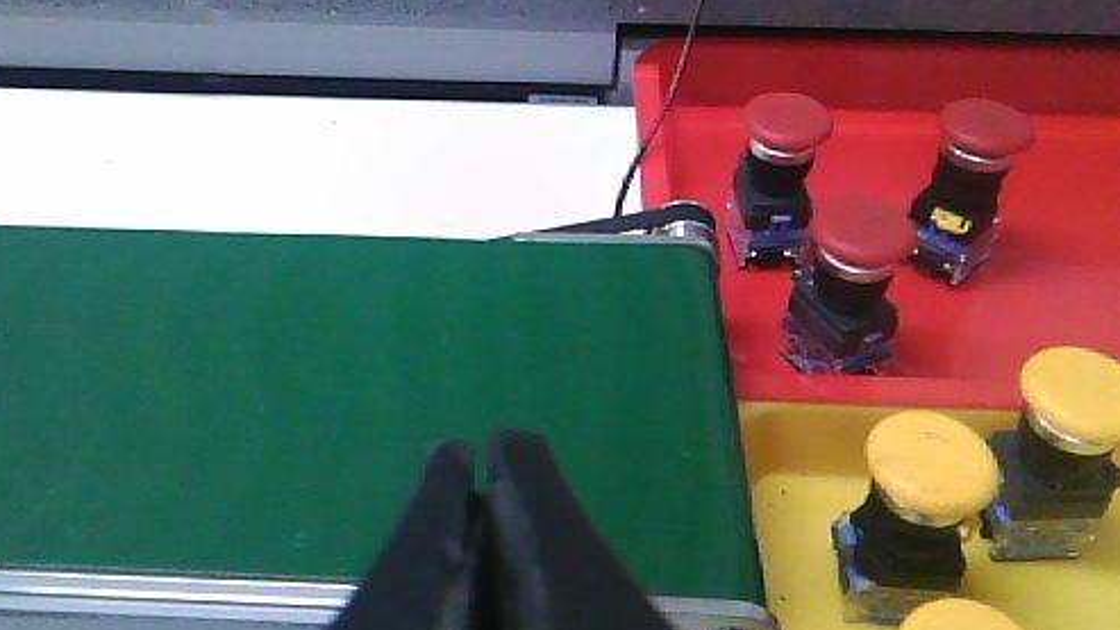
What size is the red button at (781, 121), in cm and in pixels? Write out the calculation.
Physical size ≈ 3.5 cm
Opposite edges: (746, 121), (832, 121)
Size in the image = 832 - 746 = 86 px
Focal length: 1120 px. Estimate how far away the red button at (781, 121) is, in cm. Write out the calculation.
Depth = focal length * physical size / size in the image = 1120 * 3.5 / 86 = 45.6 cm
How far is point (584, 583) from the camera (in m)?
0.084
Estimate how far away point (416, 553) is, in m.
0.090
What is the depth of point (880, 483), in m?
0.337
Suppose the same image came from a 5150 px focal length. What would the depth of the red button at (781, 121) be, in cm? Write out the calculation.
Depth = focal length * physical size / size in the image = 5150 * 3.5 / 86 = 209.6 cm
